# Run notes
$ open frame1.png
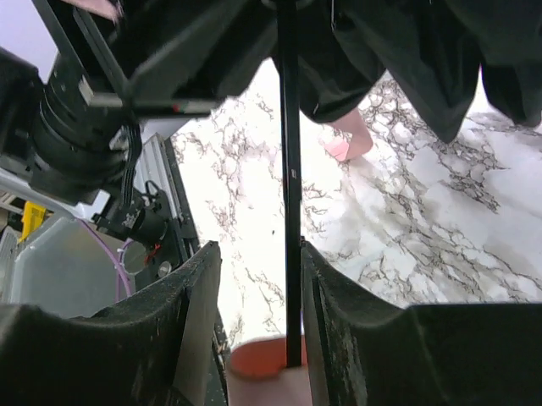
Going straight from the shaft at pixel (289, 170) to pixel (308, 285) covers 0.047m.
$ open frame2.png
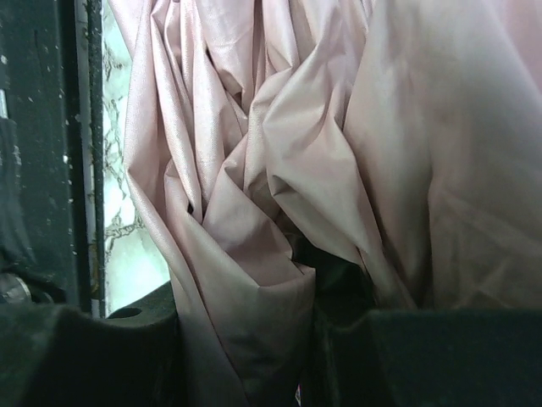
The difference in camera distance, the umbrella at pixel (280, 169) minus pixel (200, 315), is 0.024m.
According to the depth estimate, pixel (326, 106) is 0.105m from the camera.
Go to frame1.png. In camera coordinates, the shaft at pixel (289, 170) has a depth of 0.129m.
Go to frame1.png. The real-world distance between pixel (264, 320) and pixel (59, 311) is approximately 0.516m.
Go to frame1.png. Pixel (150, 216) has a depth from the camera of 0.607m.
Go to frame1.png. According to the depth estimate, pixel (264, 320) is 0.457m from the camera.
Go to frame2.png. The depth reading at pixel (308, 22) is 0.107m.
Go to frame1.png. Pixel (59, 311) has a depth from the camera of 0.704m.
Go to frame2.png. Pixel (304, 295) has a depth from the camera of 0.087m.
